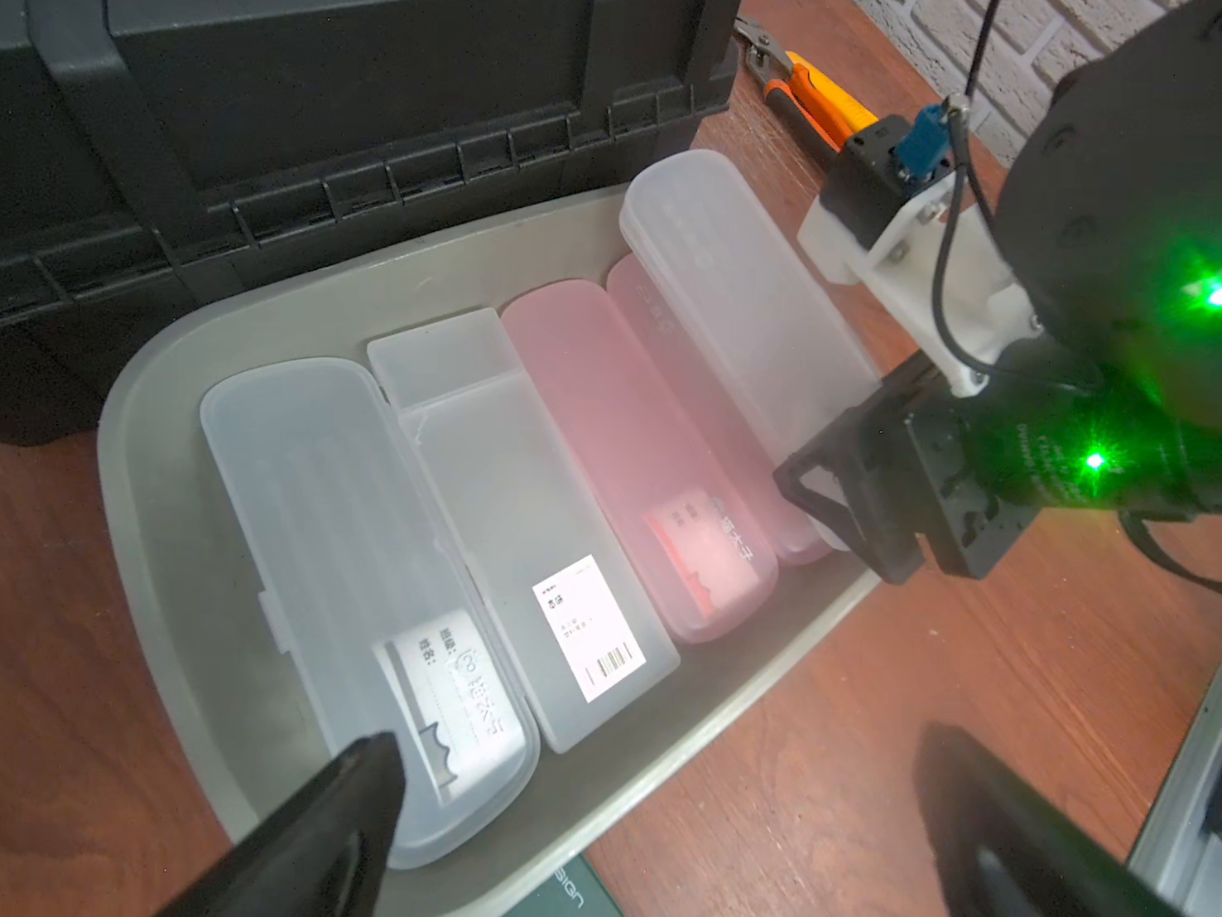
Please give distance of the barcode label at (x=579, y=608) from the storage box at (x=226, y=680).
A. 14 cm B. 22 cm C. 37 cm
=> A
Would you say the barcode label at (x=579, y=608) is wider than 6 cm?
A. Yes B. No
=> B
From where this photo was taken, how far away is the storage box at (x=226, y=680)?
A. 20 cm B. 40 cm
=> A
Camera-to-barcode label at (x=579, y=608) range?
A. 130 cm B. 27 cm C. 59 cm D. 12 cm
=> B
